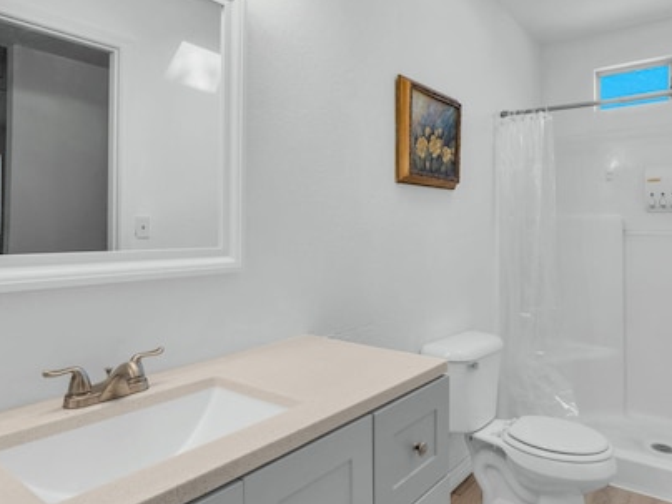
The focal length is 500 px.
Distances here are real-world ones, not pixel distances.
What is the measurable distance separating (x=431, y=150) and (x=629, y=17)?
5.85ft

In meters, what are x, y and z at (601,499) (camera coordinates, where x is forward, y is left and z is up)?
(2.26, -1.22, -1.13)

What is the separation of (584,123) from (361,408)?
113 inches

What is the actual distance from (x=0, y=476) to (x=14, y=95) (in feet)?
2.17

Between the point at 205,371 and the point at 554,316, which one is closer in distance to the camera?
the point at 205,371

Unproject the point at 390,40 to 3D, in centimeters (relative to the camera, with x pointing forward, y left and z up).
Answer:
(189, -21, 82)

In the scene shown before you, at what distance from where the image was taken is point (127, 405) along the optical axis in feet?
3.38

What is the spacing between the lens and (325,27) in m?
1.60

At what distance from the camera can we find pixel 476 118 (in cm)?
251

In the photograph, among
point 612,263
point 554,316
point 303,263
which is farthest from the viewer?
point 612,263

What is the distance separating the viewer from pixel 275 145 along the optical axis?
4.79 feet

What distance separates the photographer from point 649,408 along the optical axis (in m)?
2.85

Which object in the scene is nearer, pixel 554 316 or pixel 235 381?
pixel 235 381

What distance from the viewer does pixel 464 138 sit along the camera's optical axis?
242 cm

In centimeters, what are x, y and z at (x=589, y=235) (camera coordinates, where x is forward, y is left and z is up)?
(305, -161, 11)

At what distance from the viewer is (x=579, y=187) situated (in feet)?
10.2

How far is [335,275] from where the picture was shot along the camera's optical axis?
169 centimetres

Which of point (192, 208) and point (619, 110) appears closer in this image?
point (192, 208)

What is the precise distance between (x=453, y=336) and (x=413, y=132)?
95 centimetres

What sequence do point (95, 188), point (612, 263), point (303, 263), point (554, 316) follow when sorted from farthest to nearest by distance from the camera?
point (612, 263)
point (554, 316)
point (303, 263)
point (95, 188)

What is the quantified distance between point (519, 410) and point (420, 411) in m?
1.62

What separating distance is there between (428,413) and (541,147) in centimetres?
182

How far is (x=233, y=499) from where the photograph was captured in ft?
2.48
